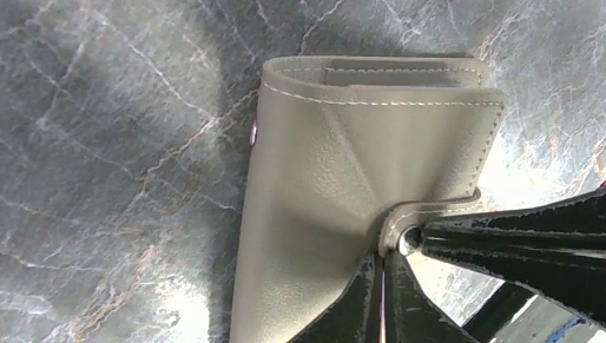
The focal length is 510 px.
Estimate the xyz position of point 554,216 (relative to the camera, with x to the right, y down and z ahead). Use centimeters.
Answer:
(5.6, 1.0, 10.7)

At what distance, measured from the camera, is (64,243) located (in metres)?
0.117

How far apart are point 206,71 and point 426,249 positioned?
0.074 metres

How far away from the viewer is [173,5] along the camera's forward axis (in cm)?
10.7

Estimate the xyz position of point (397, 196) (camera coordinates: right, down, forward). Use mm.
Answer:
(26, 7, 139)

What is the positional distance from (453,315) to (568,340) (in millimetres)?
135

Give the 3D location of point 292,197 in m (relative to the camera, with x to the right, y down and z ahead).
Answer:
(-0.002, 0.007, 0.129)

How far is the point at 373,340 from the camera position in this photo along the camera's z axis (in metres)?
0.086

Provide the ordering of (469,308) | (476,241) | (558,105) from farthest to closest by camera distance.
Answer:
(469,308), (558,105), (476,241)

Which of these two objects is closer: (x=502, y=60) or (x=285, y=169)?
(x=285, y=169)

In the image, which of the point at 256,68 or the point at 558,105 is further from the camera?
the point at 558,105

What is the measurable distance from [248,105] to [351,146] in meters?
0.026

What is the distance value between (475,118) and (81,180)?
0.097 meters

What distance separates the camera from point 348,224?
13.7 cm

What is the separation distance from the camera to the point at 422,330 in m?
0.085

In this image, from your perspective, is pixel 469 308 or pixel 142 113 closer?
pixel 142 113

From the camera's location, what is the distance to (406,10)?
0.133 meters

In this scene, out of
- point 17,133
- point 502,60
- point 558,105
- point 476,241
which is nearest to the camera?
point 17,133

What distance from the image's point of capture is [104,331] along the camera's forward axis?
0.432ft

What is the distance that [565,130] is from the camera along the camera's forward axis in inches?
7.77

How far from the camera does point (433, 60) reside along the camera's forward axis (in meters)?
0.142

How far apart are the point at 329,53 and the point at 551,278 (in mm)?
75

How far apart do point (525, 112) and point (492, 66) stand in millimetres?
31
